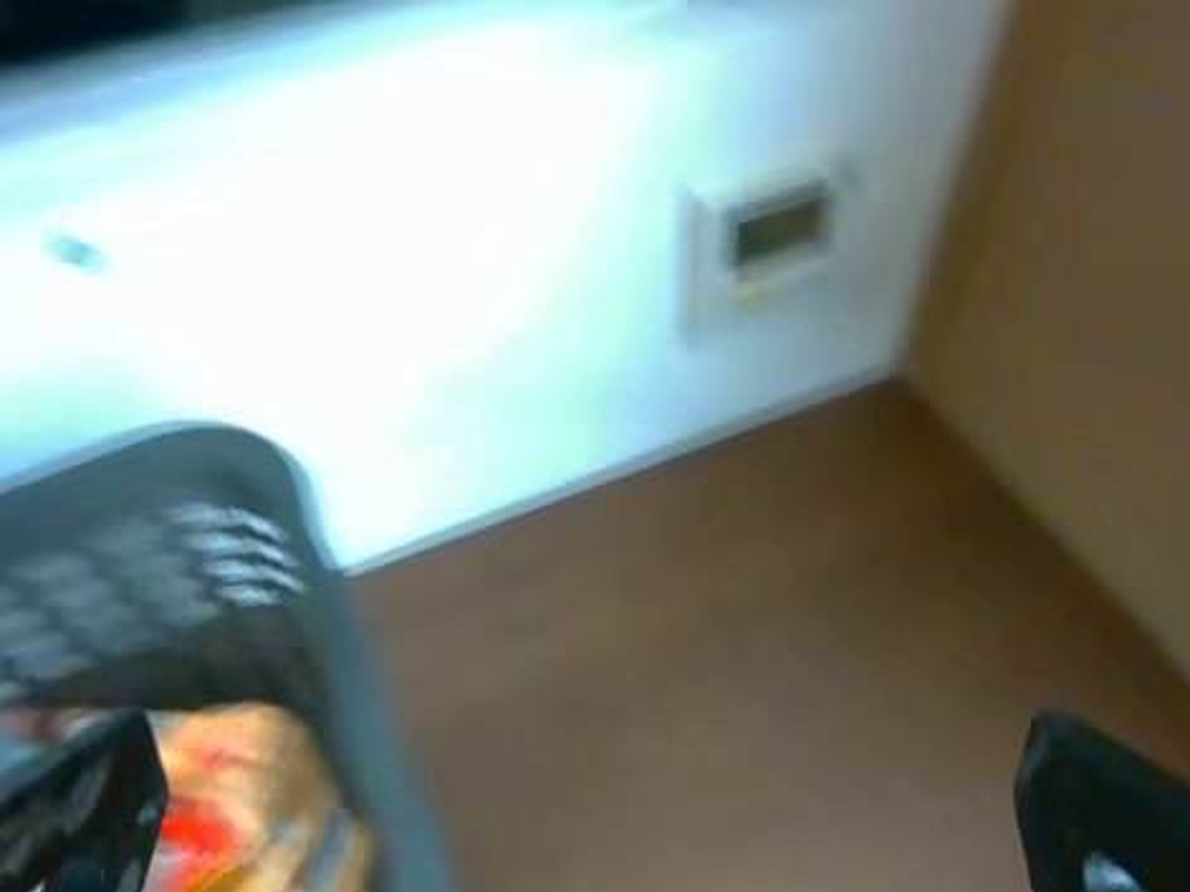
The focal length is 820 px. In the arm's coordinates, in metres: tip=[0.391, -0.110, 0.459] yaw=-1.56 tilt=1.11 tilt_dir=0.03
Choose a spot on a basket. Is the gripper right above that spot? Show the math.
Basket: at (127, 584)
Where the gripper would land: below the picture
Offset right in the picture ≈ -0.258 m
Offset up in the picture ≈ 0.179 m
Picture right, in the arm's axes = (cos(yaw), sin(yaw)) = (cos(-1.56), sin(-1.56)) = (0.011, -1.000)
Picture up, in the arm's axes = (-sin(yaw), cos(yaw)) = (1.000, 0.011)
Move = offset right × picture right + offset up × picture up = -0.258 × (0.011, -1.000) + 0.179 × (1.000, 0.011) = (0.176, 0.260) m
New position = tip + move = (0.391, -0.110) + (0.176, 0.260) = (0.567, 0.150) m
Length of the move = √(0.176² + 0.260²) = 0.314 m
Lined up (within 0.02 m)? 0.314 ≥ 0.02, so no
